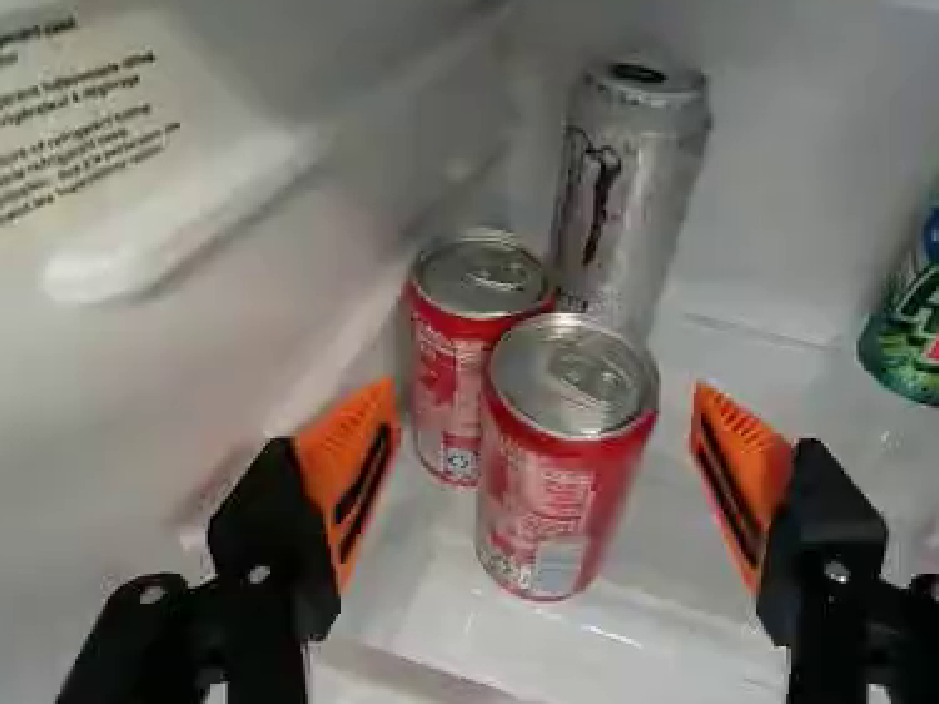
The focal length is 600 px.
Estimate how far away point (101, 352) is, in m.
0.119
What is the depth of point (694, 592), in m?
0.260
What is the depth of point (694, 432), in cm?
19.0
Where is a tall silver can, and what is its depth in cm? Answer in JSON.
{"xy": [639, 116], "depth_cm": 25.1}
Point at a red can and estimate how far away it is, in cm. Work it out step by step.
Position in the image: (574, 392)
Edge pixels: (483, 430), (629, 484)
Apparent span = √((629 - 483)² + (484 - 430)²) = 156 px
True span ≈ 5.1 cm
Depth = focal length · true span / apparent span = 600 · 5.1 / 156 = 19.6 cm
